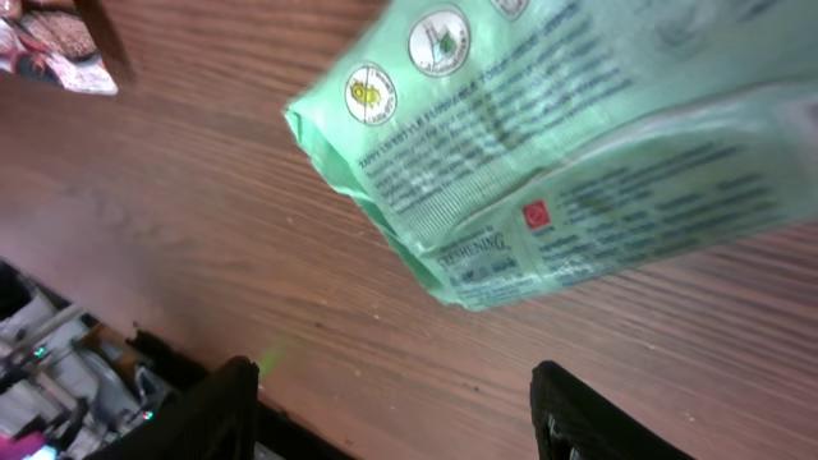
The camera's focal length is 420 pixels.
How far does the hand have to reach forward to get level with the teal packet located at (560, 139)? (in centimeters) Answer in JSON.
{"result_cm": 1.2}
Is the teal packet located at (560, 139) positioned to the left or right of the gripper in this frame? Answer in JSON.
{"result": "right"}
